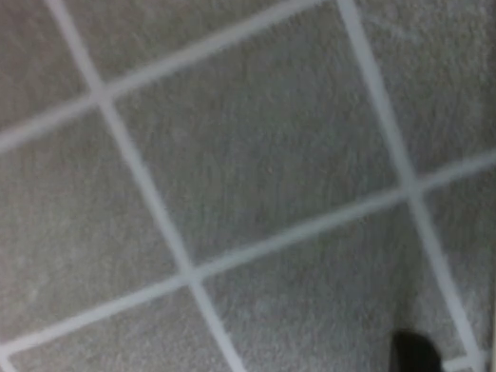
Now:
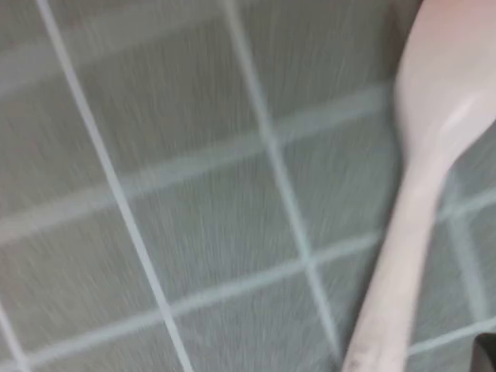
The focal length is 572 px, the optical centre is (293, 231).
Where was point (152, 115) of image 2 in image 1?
out of view
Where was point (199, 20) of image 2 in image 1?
out of view
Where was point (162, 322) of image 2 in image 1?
[355, 40]
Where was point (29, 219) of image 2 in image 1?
out of view
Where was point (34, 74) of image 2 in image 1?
out of view
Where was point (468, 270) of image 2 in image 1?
out of view
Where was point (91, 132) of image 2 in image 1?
out of view
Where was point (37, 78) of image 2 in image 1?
out of view
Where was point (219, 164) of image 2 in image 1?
out of view
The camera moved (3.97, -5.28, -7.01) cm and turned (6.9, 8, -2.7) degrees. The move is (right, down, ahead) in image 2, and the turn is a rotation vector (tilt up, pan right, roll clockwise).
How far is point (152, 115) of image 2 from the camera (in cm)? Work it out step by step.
In image 1: out of view, so can't triangulate
Estimated depth ≈ 17.3 cm
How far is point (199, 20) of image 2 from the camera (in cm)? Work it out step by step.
In image 1: out of view, so can't triangulate
Estimated depth ≈ 16.7 cm
